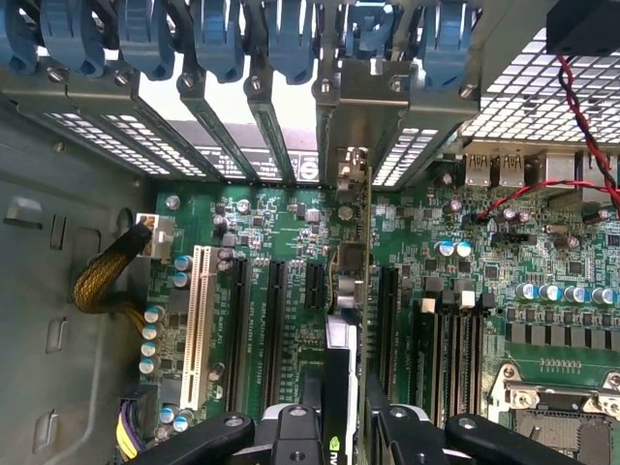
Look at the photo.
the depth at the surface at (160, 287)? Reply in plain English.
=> The surface at (160, 287) is at a depth of 21.8 centimetres.
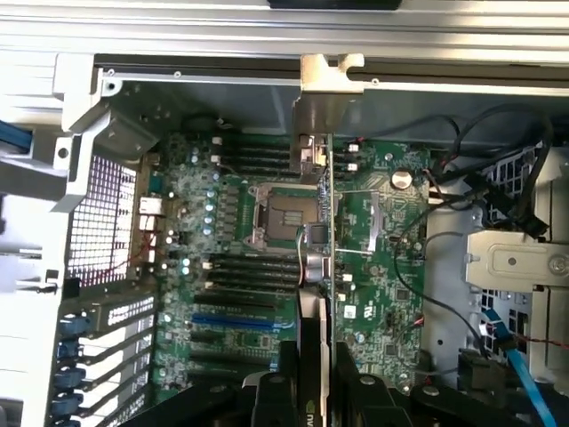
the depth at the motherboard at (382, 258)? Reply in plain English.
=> The motherboard at (382, 258) is at a depth of 37.1 centimetres.
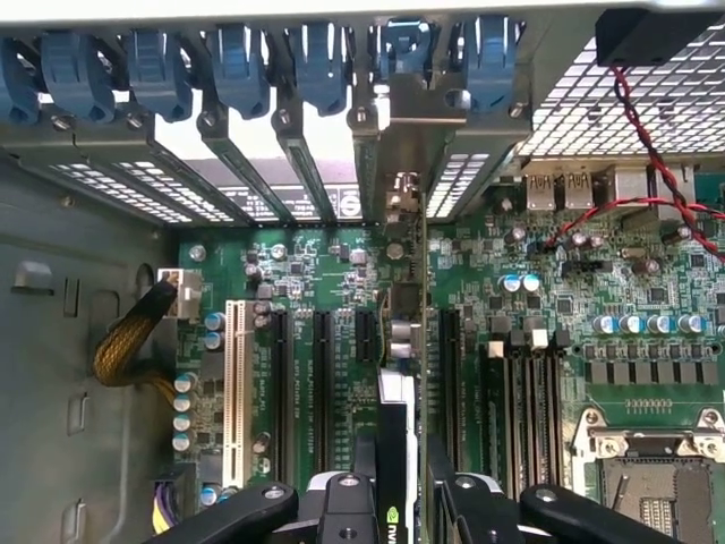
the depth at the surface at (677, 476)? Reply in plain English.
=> The surface at (677, 476) is at a depth of 20.8 centimetres.
